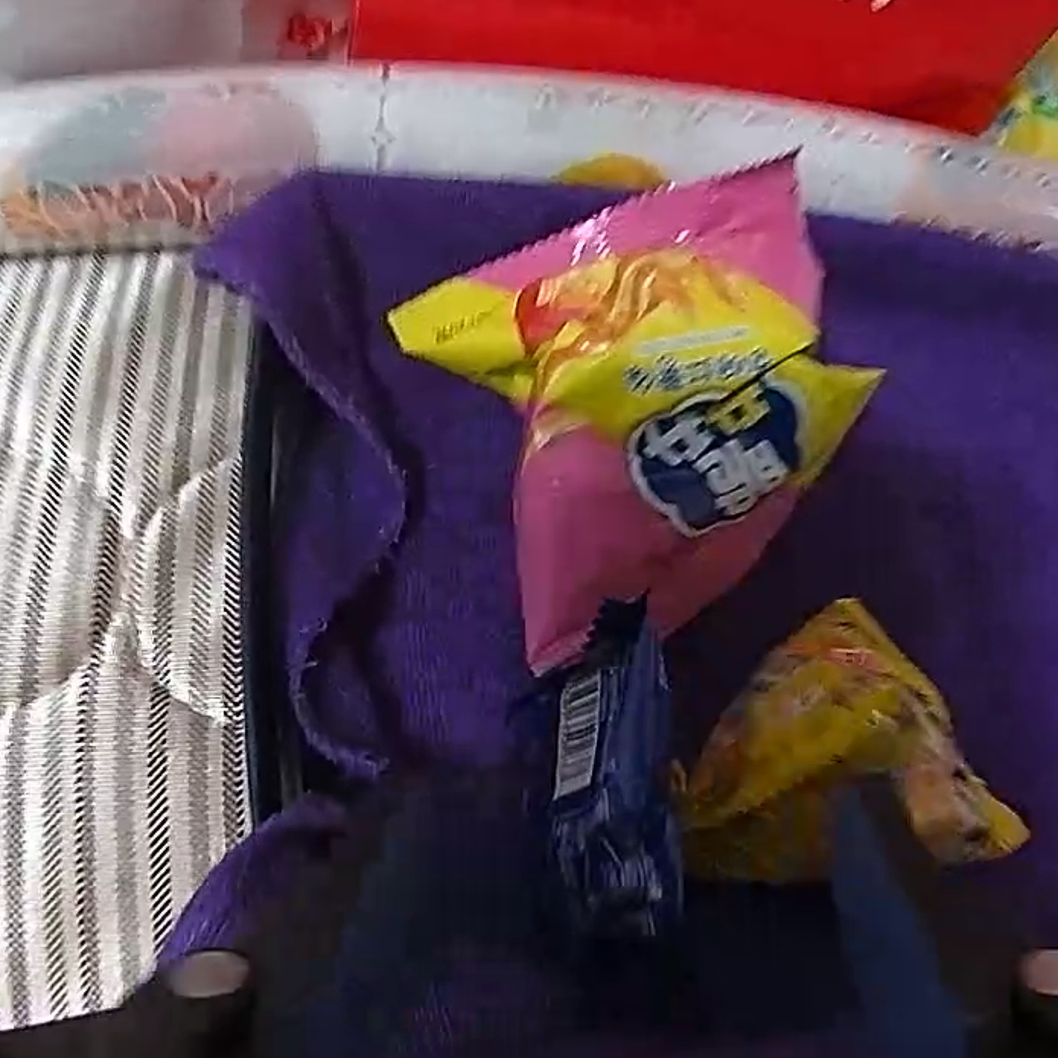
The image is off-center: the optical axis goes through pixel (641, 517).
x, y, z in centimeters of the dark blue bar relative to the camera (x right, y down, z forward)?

(-0.3, 3.6, 14.1)

